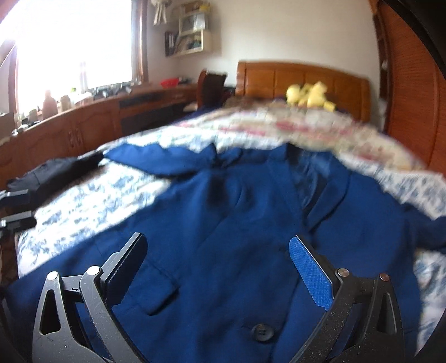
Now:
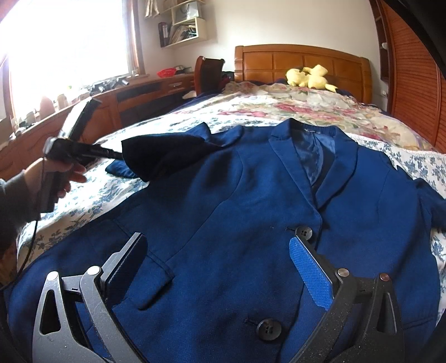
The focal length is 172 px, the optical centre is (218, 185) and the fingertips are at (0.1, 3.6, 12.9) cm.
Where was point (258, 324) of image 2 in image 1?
[252, 328]
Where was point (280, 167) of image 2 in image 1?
[276, 189]
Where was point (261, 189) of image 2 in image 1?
[258, 209]
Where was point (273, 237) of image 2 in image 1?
[267, 254]
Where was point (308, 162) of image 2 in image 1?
[302, 186]
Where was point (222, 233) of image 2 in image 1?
[223, 250]
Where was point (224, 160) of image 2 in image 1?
[224, 178]
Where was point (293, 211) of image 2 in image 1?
[286, 231]
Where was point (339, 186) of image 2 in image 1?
[330, 209]
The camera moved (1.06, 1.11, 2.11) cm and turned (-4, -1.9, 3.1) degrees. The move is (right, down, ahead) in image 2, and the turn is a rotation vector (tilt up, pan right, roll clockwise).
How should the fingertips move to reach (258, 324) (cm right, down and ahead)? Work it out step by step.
Same point in image 1: (252, 328)
Lens distortion: too large to triangulate
Depth by eye: about 9.0 cm
Right of the camera: about 2.9 cm
Down from the camera: about 9.9 cm
Offset = (right, down, depth) - fingertips = (2.9, 9.9, 9.0) - (0.1, 3.6, 12.9) = (2.8, 6.3, -3.9) cm
Between the fingers? no
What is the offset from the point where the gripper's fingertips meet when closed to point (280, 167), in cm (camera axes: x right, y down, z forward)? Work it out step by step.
Same point in image 1: (276, 189)
Lens distortion: small
Without the rotation = (276, 189) rotated by (4, 1.9, -3.1) degrees = (282, 174)
Parallax in y = 174 - 167 = 7 px, too small to triangulate
Depth by eye: about 27.4 cm
Right of the camera: about 10.4 cm
Down from the camera: about -2.9 cm
Offset = (right, down, depth) - fingertips = (10.4, -2.9, 27.4) - (0.1, 3.6, 12.9) = (10.3, -6.5, 14.5) cm
Between the fingers? no
